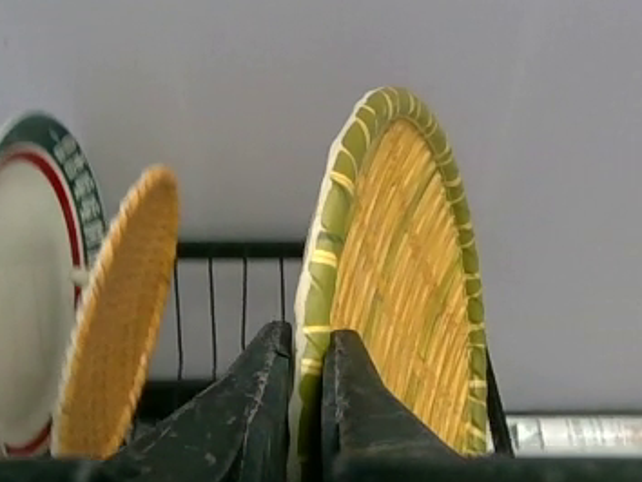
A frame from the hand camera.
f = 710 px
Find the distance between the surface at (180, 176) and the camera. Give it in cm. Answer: 44.5
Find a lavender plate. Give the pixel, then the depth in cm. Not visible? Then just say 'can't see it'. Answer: can't see it
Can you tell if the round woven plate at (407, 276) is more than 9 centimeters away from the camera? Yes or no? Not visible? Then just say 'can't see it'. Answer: Yes.
